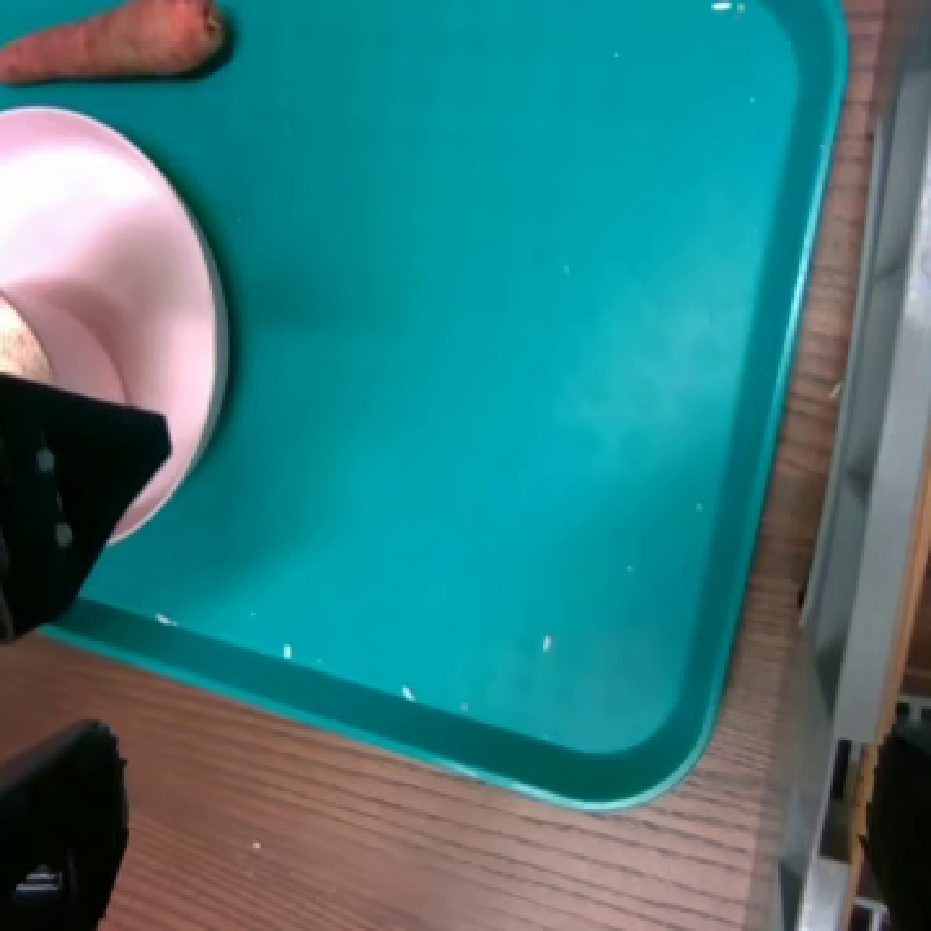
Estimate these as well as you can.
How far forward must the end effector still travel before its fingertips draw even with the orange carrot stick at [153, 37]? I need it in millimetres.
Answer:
Approx. 279 mm.
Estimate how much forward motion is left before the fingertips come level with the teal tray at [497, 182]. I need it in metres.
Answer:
0.245 m ahead.
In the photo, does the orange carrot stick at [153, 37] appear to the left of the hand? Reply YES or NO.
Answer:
YES.
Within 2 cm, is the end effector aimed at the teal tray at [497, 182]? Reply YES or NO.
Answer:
NO.
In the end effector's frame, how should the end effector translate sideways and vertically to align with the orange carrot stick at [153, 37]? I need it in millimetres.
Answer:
Move the gripper 130 mm left and 86 mm up.
